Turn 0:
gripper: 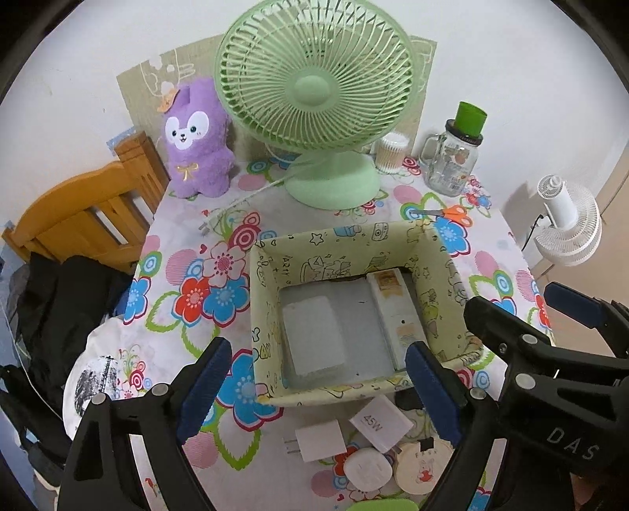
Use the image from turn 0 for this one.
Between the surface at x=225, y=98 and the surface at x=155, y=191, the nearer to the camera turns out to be the surface at x=225, y=98.
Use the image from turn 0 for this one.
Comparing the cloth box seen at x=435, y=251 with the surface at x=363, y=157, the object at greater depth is the surface at x=363, y=157.
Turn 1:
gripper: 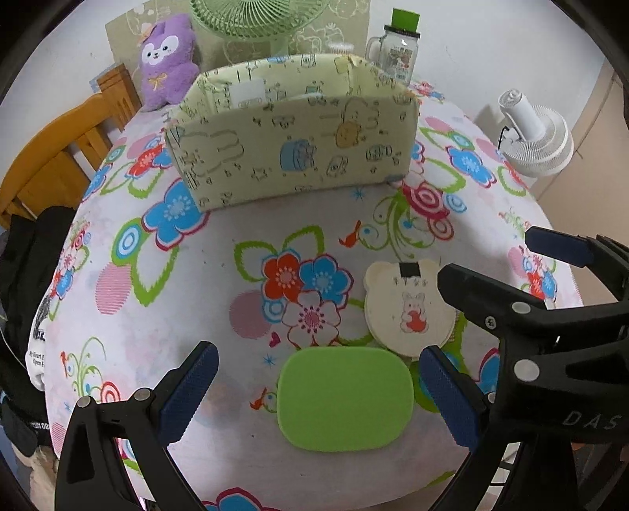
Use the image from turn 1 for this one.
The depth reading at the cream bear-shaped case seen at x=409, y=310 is 0.165 m.
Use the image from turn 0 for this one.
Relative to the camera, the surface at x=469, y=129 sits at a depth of 0.283 m.
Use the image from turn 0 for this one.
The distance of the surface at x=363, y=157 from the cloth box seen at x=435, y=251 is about 0.278 m.
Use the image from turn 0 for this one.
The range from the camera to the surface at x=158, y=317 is 0.289 m.
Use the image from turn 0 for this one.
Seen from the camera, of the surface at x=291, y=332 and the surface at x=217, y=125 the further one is the surface at x=217, y=125.
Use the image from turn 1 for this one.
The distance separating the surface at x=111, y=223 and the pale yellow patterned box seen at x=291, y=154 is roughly 0.230 m.
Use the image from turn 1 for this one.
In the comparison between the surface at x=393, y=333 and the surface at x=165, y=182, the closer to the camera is the surface at x=393, y=333.
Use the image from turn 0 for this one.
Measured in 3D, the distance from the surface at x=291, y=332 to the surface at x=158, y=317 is 0.205 m.
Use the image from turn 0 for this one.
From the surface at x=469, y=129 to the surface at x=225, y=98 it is 0.366 m.
